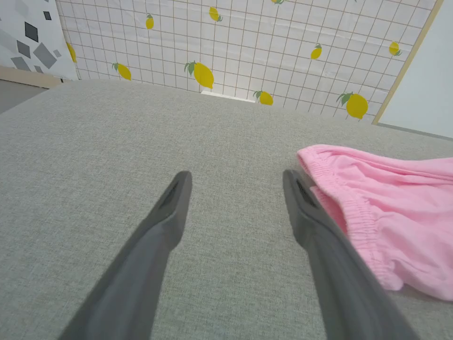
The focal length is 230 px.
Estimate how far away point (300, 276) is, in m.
0.17
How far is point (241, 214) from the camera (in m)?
0.20
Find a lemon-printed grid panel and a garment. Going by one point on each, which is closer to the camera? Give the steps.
Lemon-printed grid panel: pixel (234, 47), depth ≈ 74.6 cm
Garment: pixel (437, 226), depth ≈ 19.9 cm
Compare the depths: 19.9 < 74.6
Closer to the camera: garment
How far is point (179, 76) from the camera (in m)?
0.84
